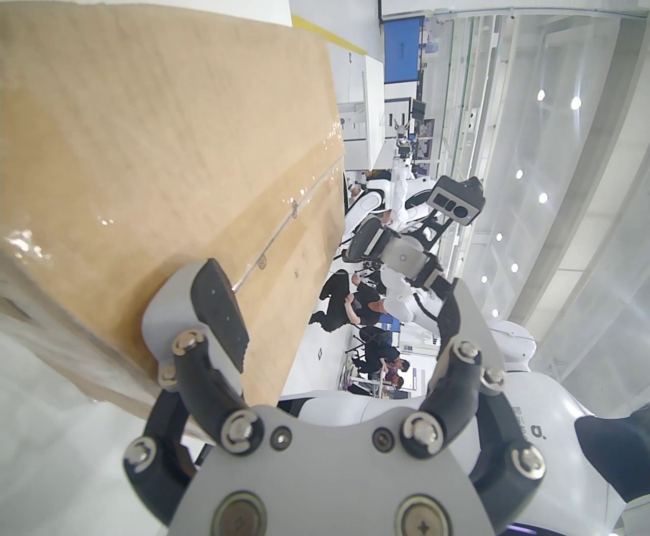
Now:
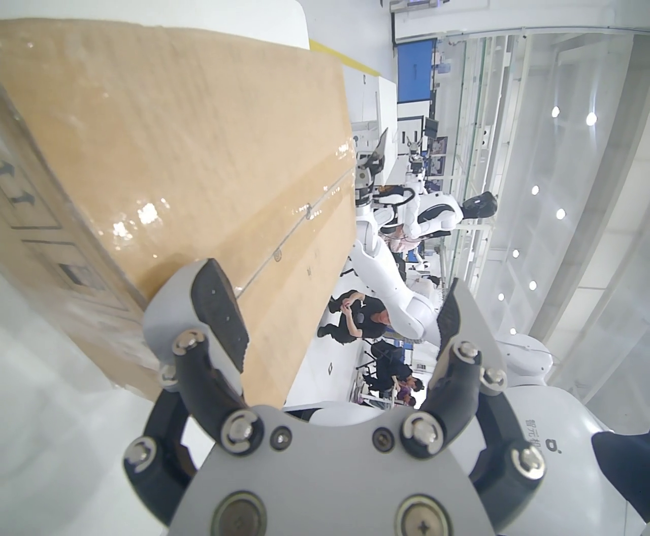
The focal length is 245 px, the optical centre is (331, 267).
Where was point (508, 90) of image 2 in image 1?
[495, 72]
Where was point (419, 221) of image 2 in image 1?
[407, 207]
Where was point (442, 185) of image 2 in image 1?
[429, 168]
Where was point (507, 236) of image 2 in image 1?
[491, 220]
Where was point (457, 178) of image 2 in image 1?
[443, 162]
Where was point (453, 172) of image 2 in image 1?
[440, 155]
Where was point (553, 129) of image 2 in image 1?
[538, 112]
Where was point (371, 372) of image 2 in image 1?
[360, 355]
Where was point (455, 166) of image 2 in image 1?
[442, 150]
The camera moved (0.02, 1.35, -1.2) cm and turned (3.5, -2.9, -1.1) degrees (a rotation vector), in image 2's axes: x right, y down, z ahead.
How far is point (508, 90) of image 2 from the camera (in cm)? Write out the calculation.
Same point in image 1: (495, 72)
Lens distortion: too large to triangulate
Depth by eye ≈ 463.4 cm
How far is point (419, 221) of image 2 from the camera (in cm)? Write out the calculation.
Same point in image 1: (407, 207)
Lens distortion: small
Corrected for the turn = (407, 207) rotated by (-3.5, 2.9, 1.1) degrees = (421, 223)
Disparity in x = 421 - 419 = 2 px, too small to triangulate
Depth by eye ≈ 185.9 cm
